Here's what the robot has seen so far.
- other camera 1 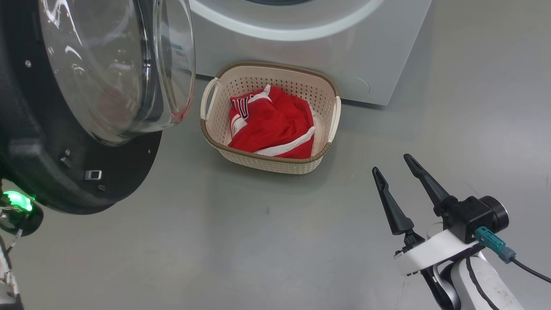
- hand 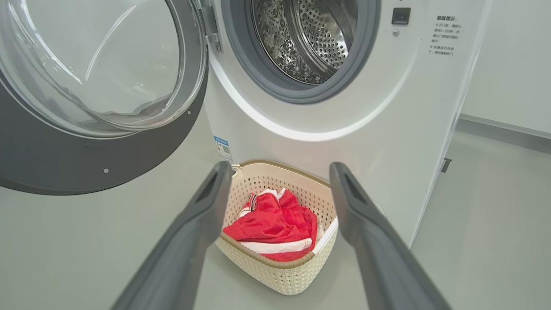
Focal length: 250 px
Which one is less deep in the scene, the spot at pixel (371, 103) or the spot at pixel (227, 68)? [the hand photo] I'd say the spot at pixel (371, 103).
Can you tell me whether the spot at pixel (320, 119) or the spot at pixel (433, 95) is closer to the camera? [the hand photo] The spot at pixel (433, 95) is nearer.
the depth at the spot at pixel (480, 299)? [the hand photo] 45.8 cm.
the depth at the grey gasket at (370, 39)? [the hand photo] Maybe 40.1 cm.
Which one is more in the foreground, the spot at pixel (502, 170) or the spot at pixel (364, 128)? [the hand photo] The spot at pixel (364, 128) is nearer the lens.
